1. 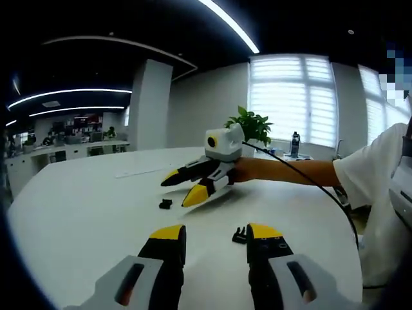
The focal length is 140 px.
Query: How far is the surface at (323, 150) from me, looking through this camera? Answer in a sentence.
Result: Measured from the camera, the surface at (323, 150) is 68.2 inches away.
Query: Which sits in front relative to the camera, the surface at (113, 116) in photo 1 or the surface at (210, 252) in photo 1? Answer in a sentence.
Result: Measured from the camera, the closer of the surface at (113, 116) in photo 1 and the surface at (210, 252) in photo 1 is the surface at (210, 252) in photo 1.
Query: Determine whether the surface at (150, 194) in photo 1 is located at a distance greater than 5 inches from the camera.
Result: yes
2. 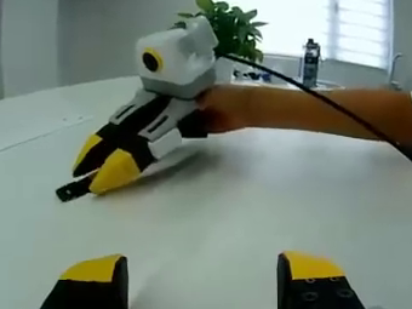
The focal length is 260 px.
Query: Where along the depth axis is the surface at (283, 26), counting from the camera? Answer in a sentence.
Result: From the lens, the surface at (283, 26) is about 82.2 inches away.
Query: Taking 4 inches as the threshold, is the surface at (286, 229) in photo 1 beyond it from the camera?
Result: yes
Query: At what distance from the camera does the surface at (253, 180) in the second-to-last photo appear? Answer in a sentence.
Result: The depth of the surface at (253, 180) in the second-to-last photo is 16.1 inches.
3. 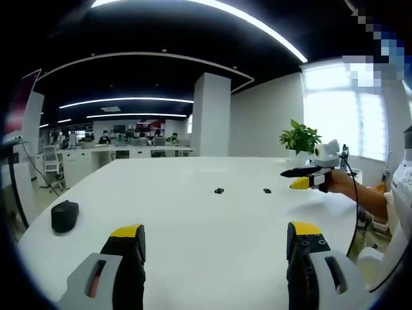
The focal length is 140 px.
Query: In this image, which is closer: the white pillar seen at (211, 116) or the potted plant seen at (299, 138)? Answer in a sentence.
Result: For the white pillar seen at (211, 116) versus the potted plant seen at (299, 138), closer to the camera is the potted plant.
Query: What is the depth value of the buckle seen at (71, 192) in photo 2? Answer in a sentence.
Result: From the look of it, the buckle seen at (71, 192) in photo 2 is 8.5 inches from the camera.
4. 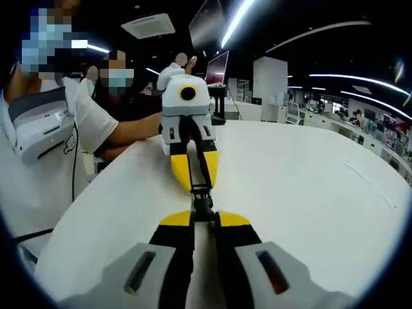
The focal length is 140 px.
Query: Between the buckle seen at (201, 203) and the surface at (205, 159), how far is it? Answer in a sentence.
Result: The surface at (205, 159) and the buckle seen at (201, 203) are 2.7 inches apart.
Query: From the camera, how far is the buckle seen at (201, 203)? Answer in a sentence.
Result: The distance from the camera to the buckle seen at (201, 203) is 5.2 inches.
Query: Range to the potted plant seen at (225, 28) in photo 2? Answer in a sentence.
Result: From the look of it, the potted plant seen at (225, 28) in photo 2 is 34.3 inches from the camera.
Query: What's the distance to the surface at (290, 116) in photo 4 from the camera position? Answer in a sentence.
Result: Seen from the camera, the surface at (290, 116) in photo 4 lies at a depth of 110.6 inches.
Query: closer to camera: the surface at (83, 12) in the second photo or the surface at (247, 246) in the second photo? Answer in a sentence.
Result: When the surface at (83, 12) in the second photo and the surface at (247, 246) in the second photo are compared by distance to the camera, the closer is the surface at (247, 246) in the second photo.
